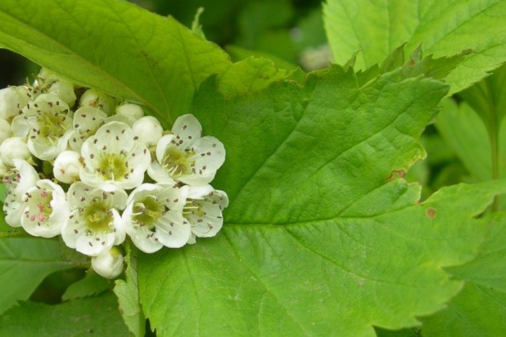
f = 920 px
the green leaf near (x=309, y=236) distance from viewpoint	17.2 cm
the white flower near (x=94, y=219) distance from viewpoint	18.1 cm
pixel (x=315, y=83) distance from viewpoint	17.1 cm
